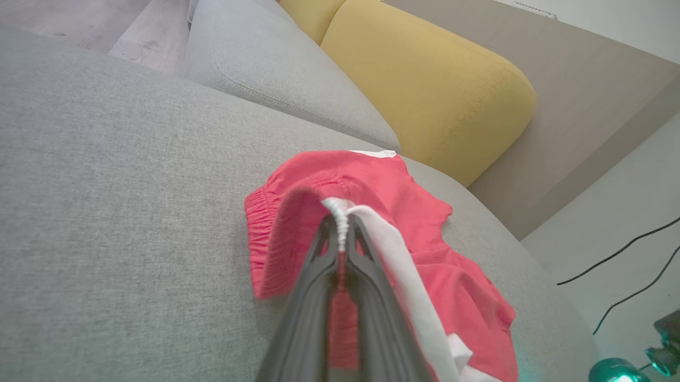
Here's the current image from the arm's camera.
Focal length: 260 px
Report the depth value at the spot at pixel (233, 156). approximately 227 millimetres
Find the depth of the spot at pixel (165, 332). approximately 115 millimetres
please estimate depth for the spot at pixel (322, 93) approximately 639 millimetres
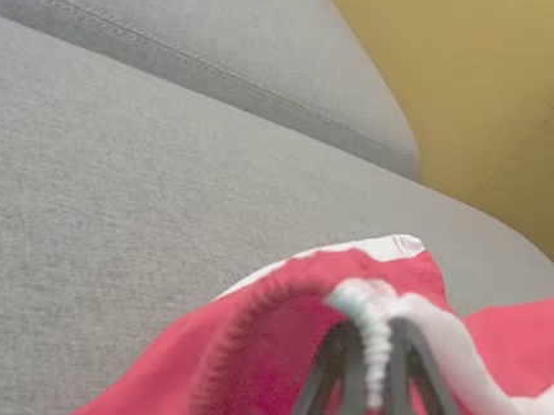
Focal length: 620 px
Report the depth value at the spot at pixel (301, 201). approximately 395 millimetres
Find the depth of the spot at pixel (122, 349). approximately 231 millimetres
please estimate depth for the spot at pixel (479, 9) approximately 870 millimetres
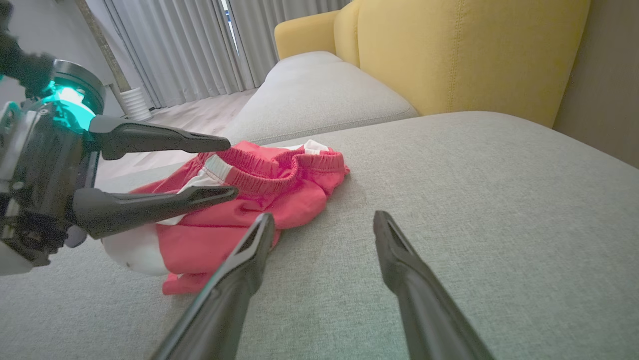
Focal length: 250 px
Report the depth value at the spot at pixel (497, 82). approximately 535 millimetres
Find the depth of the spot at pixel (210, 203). approximately 174 millimetres
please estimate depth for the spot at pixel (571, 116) approximately 567 millimetres
